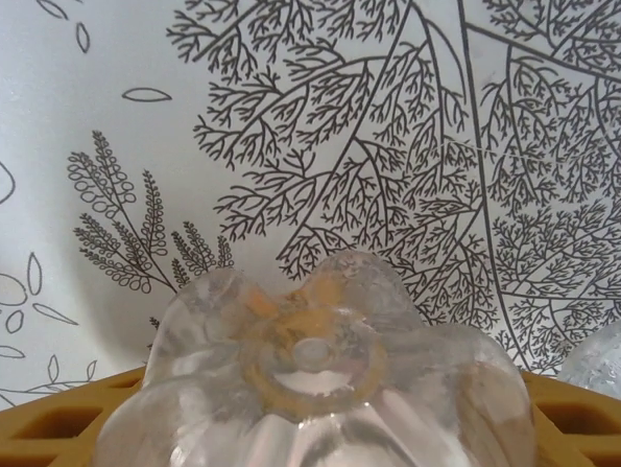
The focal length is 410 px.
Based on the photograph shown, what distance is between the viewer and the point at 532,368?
11.5 cm

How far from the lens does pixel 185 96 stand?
0.223ft

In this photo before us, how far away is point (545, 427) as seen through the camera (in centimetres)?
6.2

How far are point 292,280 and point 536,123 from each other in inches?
2.27

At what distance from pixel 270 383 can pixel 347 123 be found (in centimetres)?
4.6

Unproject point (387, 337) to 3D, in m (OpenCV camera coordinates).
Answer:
(0.013, 0.018, 0.071)

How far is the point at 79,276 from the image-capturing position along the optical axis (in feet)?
0.27

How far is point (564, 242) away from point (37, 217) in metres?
0.11

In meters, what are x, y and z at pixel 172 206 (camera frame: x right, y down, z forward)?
(-0.026, -0.005, 0.078)

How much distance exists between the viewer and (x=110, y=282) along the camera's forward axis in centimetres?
8.5

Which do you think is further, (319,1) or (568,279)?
(568,279)

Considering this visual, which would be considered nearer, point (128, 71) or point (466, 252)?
point (128, 71)

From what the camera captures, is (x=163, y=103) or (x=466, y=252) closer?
(x=163, y=103)

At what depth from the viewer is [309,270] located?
0.292 ft

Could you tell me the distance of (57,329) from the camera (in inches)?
3.51

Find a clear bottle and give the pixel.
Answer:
(312, 395)

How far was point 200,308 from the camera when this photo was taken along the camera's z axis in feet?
0.27
